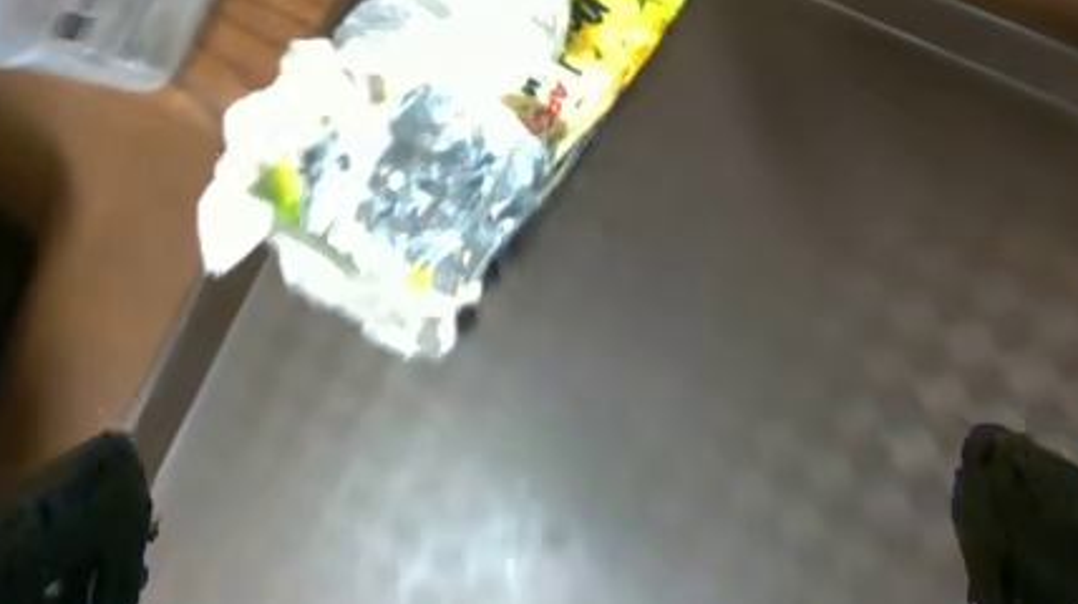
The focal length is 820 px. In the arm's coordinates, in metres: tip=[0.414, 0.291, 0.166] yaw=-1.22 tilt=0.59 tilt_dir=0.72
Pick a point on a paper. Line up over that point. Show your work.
Paper: at (429, 159)
Where the gripper would land: (658, 373)
Gap right in the picture ~ -0.066 m
Gap up in the picture ~ 0.066 m
Picture right, in the arm's axes = (cos(yaw), sin(yaw)) = (cos(-1.22), sin(-1.22)) = (0.344, -0.939)
Picture up, in the arm's axes = (-sin(yaw), cos(yaw)) = (0.939, 0.344)
Move = gap right * picture right + gap up * picture up = -0.066 * (0.344, -0.939) + 0.066 * (0.939, 0.344) = (0.039, 0.085) m
Target = tip + move = (0.414, 0.291) + (0.039, 0.085) = (0.453, 0.376) m
Length of the move = sqrt(0.039**2 + 0.085**2) = 0.094 m
Lined up to begin with (within 0.02 m)? 0.094 >= 0.02, so no
